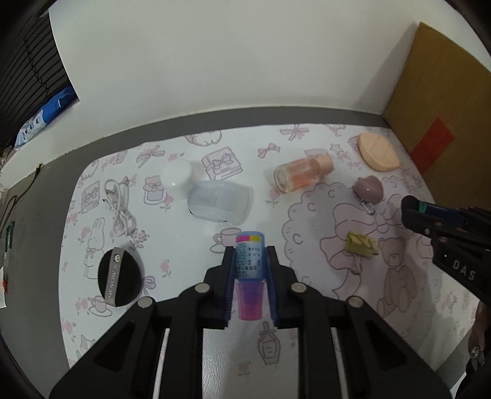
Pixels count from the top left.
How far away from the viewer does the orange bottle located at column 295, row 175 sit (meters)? 0.168 m
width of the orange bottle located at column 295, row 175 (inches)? 1.0 in
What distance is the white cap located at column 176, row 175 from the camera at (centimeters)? 16.4 cm
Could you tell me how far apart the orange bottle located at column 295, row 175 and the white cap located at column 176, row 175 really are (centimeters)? 11.0 cm
